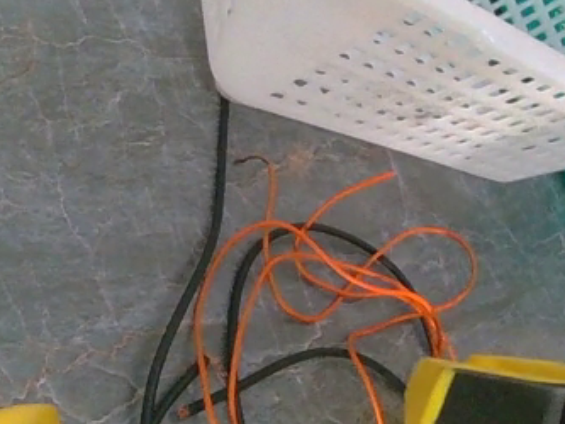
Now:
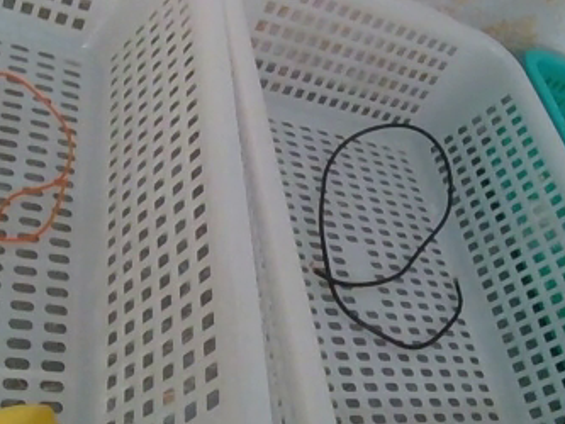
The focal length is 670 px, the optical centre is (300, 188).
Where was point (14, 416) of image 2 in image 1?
on the gripper
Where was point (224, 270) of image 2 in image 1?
out of view
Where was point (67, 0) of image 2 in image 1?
out of view
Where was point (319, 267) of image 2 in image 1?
out of view
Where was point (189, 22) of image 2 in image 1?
out of view
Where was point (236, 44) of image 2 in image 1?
out of view
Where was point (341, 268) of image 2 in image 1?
out of view
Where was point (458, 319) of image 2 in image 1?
hidden
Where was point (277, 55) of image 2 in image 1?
out of view
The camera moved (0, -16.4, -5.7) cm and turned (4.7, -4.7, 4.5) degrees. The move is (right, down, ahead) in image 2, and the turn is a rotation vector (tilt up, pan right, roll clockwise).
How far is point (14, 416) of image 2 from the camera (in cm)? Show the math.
Match in image 1: it moves with the camera, so can't triangulate
Estimated depth ≈ 8.5 cm
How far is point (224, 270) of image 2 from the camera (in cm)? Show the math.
Match in image 1: out of view, so can't triangulate
Estimated depth ≈ 26.5 cm
